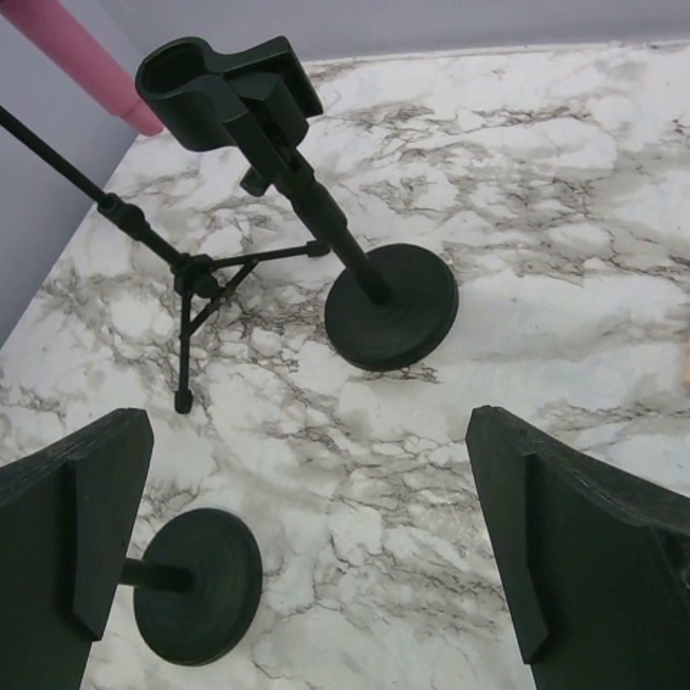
### Which side of the pink shaft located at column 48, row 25 is its far side from the gripper, right or left, as the camera sees it?
left

### If the gripper moved sideways into the pink shaft, which side of the gripper, left or right, would lead into the contact, as the camera sees it?
left

